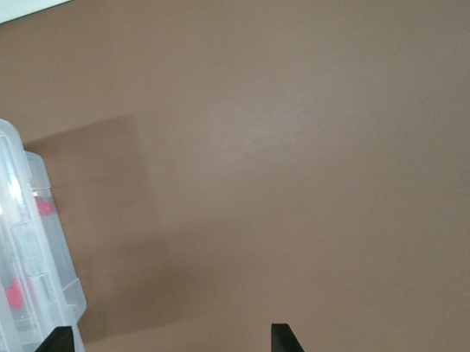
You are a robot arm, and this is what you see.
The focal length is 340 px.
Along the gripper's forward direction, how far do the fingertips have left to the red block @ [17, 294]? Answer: 32.6 centimeters
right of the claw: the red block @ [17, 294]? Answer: No
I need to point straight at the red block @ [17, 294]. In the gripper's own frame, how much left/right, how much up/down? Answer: Left 25.2 centimeters; down 10.7 centimeters
